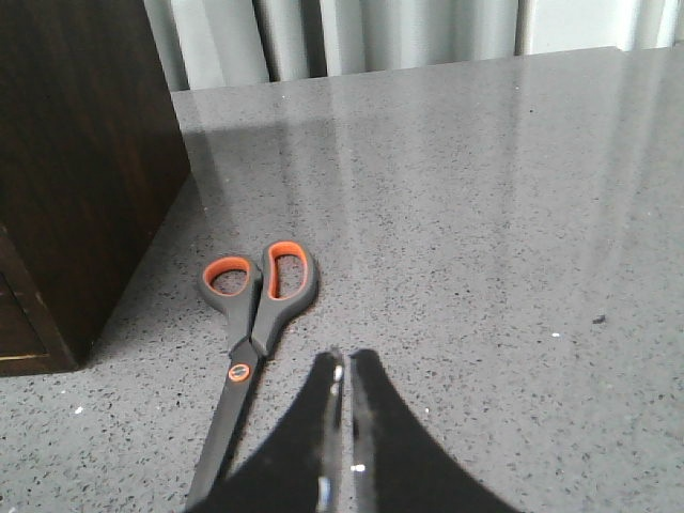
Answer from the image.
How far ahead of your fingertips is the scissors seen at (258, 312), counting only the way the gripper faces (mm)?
176

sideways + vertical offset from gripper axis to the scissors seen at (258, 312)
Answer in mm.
left: 50 / down: 74

